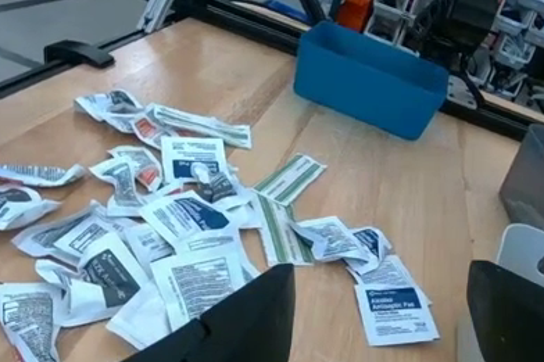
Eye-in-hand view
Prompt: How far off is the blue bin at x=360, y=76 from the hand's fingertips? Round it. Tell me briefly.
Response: Around 45 cm, I'd say.

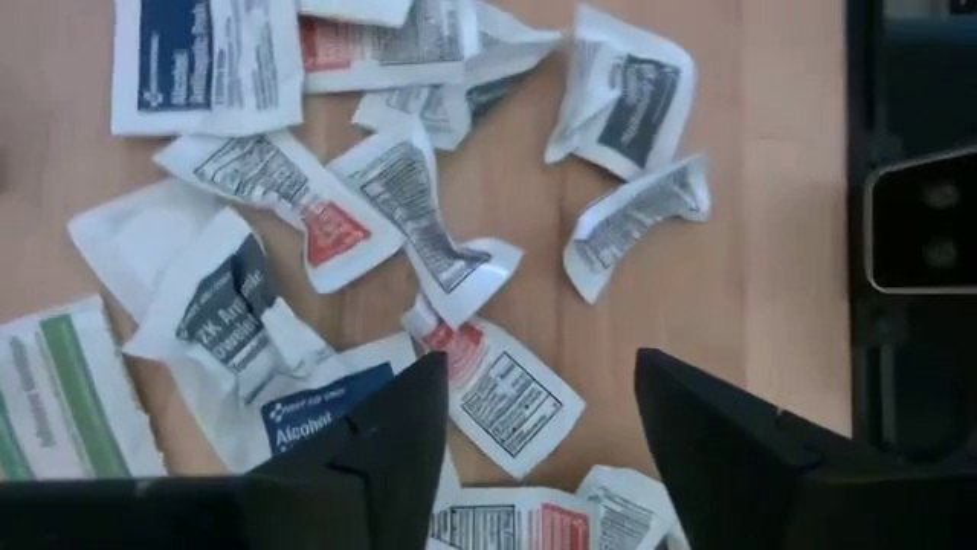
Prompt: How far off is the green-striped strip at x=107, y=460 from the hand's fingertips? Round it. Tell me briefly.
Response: Around 11 cm, I'd say.

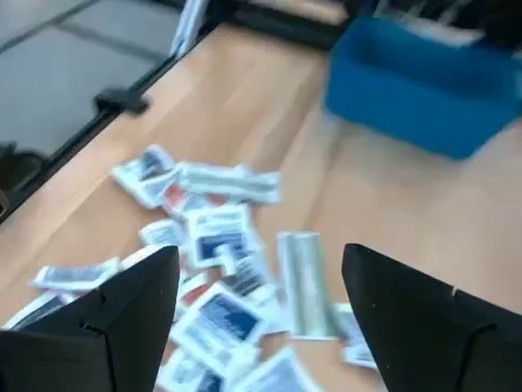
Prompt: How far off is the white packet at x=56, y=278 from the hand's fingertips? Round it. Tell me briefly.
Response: Around 20 cm, I'd say.

